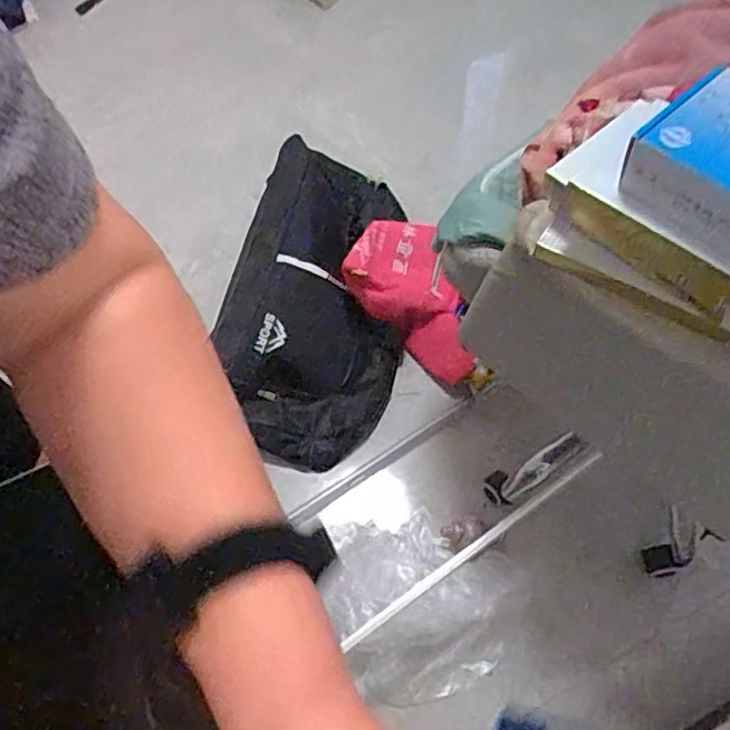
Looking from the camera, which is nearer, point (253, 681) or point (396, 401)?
point (253, 681)

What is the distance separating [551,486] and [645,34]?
650 millimetres

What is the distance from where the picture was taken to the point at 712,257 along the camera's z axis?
497 mm

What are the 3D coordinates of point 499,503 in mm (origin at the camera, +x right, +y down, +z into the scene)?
(236, 244, 1160)

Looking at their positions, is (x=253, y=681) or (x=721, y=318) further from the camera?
(x=721, y=318)

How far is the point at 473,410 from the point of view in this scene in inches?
50.17

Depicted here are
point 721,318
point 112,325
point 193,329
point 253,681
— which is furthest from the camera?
point 721,318

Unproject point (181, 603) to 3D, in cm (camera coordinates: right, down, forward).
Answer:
(-13.1, 17.0, 47.3)

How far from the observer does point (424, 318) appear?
1.325 metres

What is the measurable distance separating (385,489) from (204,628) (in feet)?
3.324

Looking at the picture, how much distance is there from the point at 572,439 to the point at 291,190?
0.840 metres

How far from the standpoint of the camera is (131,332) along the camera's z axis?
26.6cm

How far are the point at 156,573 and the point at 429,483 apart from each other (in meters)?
0.796

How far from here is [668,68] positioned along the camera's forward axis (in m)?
0.844

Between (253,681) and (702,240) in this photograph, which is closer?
(253,681)

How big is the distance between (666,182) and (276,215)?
1125mm

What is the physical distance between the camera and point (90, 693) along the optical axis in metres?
0.450

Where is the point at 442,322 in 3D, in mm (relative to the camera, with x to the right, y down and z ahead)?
(154, -85, 1315)

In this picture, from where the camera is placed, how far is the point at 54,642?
462mm

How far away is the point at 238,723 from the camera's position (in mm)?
213

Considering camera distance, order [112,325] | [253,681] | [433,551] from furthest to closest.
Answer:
1. [433,551]
2. [112,325]
3. [253,681]

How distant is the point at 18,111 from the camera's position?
0.214m

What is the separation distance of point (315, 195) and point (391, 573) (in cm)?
87.1
